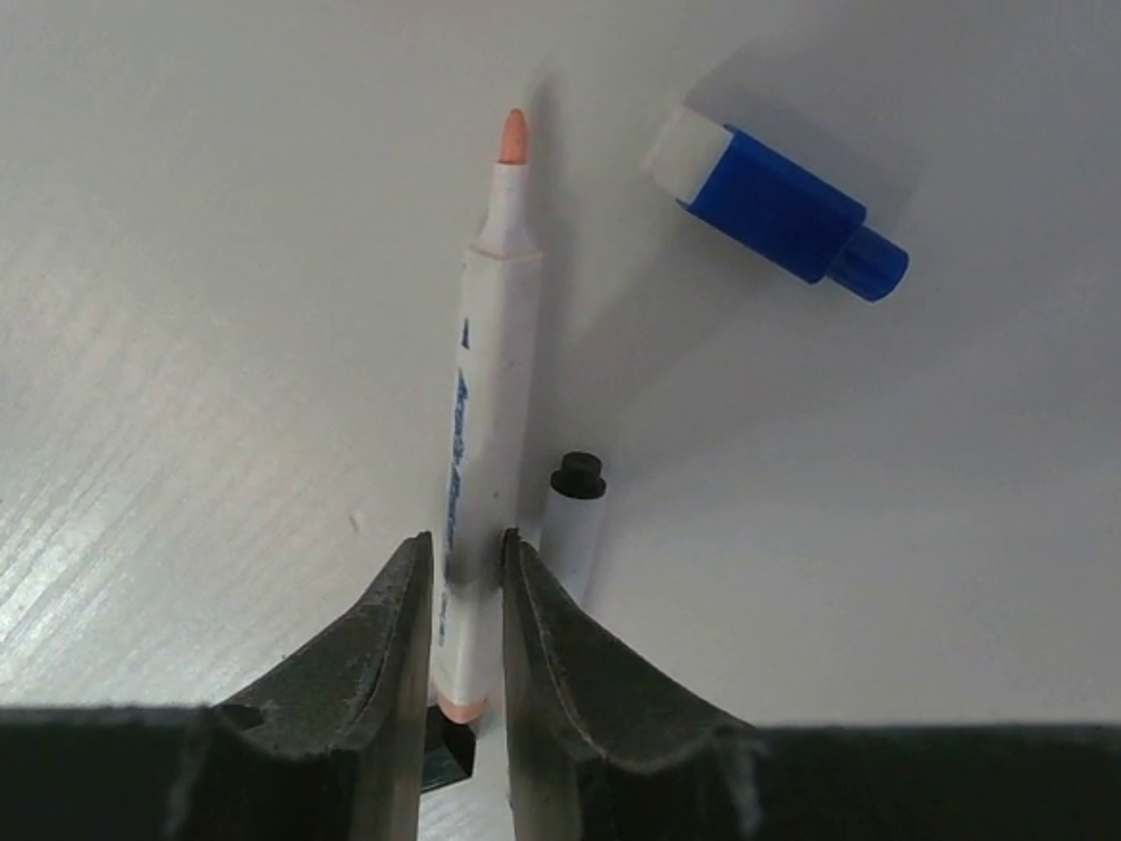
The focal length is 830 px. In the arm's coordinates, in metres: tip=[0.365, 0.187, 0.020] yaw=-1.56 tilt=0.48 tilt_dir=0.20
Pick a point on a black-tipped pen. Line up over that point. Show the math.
Black-tipped pen: pixel (578, 502)
Going straight down, the gripper lands at: (466, 554)
Gap right in the picture ≈ 0.019 m
Gap up in the picture ≈ 0.012 m
Picture right, in the arm's axes = (cos(yaw), sin(yaw)) = (cos(-1.56), sin(-1.56)) = (0.011, -1.000)
Picture up, in the arm's axes = (-sin(yaw), cos(yaw)) = (1.000, 0.011)
Move = gap right × picture right + gap up × picture up = 0.019 × (0.011, -1.000) + 0.012 × (1.000, 0.011) = (0.012, -0.019) m
New position = tip + move = (0.365, 0.187) + (0.012, -0.019) = (0.377, 0.168) m
Distance to move = √(0.012² + (-0.019)²) = 0.022 m
Lined up already (within 0.02 m)? 0.022 ≥ 0.02, so no
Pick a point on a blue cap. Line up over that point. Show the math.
Blue cap: pixel (780, 202)
Going straight down, the gripper lands at: (466, 554)
Gap right in the picture ≈ 0.045 m
Gap up in the picture ≈ 0.063 m
Picture right, in the arm's axes = (cos(yaw), sin(yaw)) = (cos(-1.56), sin(-1.56)) = (0.011, -1.000)
Picture up, in the arm's axes = (-sin(yaw), cos(yaw)) = (1.000, 0.011)
Move = gap right × picture right + gap up × picture up = 0.045 × (0.011, -1.000) + 0.063 × (1.000, 0.011) = (0.063, -0.044) m
New position = tip + move = (0.365, 0.187) + (0.063, -0.044) = (0.428, 0.143) m
Distance to move = √(0.063² + (-0.044)²) = 0.077 m
Lined up already (within 0.02 m)? 0.077 ≥ 0.02, so no
